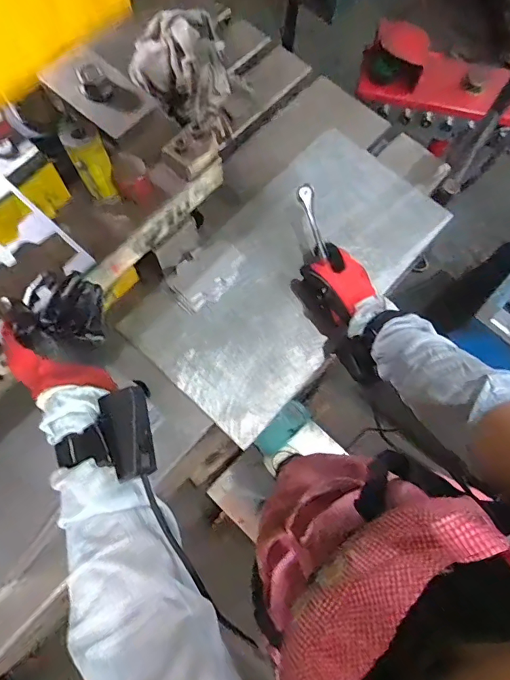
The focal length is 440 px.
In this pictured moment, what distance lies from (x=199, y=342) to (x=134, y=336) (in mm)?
97

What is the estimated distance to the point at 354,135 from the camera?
2.636ft

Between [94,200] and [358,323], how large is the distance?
370 millimetres

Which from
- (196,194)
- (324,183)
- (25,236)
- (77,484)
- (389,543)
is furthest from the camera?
(324,183)

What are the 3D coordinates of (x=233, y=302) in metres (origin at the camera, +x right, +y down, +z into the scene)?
(-0.032, -0.056, 0.668)

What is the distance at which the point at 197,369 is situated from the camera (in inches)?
25.25

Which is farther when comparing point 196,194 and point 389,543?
point 196,194

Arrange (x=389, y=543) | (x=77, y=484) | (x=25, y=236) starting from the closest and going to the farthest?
(x=389, y=543), (x=77, y=484), (x=25, y=236)

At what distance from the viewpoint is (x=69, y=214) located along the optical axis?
0.565m

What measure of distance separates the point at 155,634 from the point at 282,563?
0.828 feet

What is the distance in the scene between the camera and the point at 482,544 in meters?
0.237

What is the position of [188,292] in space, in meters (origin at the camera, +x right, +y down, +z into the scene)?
(-0.100, -0.071, 0.669)

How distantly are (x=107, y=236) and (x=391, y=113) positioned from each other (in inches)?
39.35

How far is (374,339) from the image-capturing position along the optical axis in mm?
560

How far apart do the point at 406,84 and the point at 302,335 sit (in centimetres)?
86.2

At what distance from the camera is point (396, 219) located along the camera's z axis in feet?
2.403

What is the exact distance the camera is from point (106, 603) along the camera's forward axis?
0.322 meters

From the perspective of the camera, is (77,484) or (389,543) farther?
(77,484)

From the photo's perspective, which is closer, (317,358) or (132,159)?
(132,159)

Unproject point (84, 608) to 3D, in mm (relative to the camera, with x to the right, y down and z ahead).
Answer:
(-124, 196, 325)

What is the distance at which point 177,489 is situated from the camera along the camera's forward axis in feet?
4.465

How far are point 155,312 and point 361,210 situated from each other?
37.1 centimetres

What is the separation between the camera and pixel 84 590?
1.084 ft
